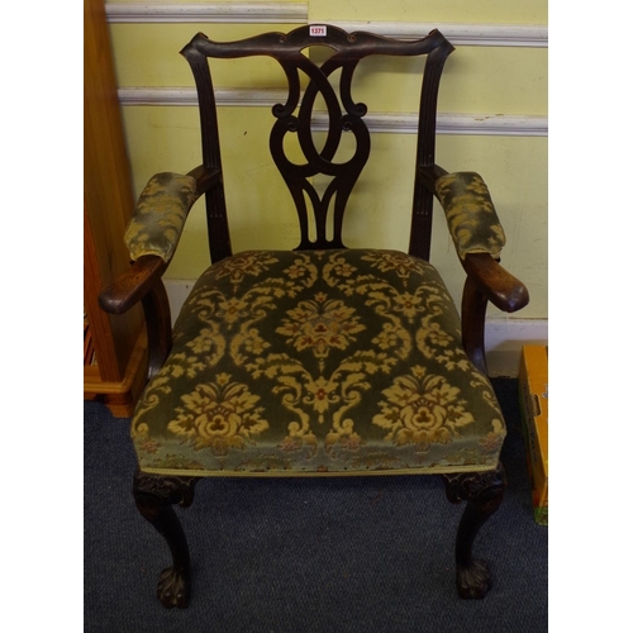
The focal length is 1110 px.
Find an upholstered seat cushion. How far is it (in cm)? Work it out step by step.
Position in the image: (317, 374)
Edge pixels: (152, 379), (481, 374)
Size in pixels = sqrt((481 - 152)**2 + (379 - 374)**2) = 329 px
Actual size ~ 57.0 cm
Distance from the camera = focal length * actual size / size in pixels = 1110 * 57.0 / 329 = 192.3 cm
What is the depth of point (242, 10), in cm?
223.1
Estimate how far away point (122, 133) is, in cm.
239.6
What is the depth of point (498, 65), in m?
2.260
